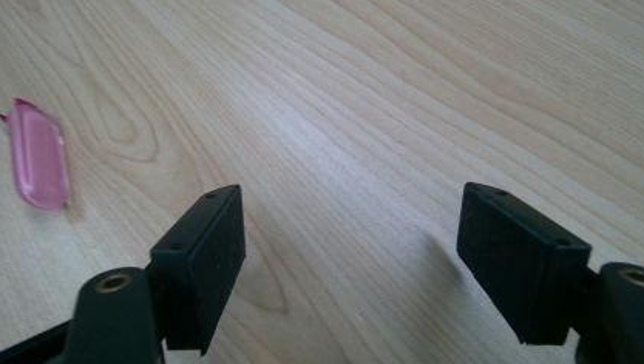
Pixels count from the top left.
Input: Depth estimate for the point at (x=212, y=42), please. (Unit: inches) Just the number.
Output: 6.2
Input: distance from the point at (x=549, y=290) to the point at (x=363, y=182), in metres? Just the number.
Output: 0.070
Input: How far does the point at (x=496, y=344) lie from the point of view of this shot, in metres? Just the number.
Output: 0.100
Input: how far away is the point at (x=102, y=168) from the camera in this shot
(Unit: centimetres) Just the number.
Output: 12.7
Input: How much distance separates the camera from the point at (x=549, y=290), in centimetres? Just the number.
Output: 6.4
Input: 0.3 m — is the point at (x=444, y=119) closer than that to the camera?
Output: yes
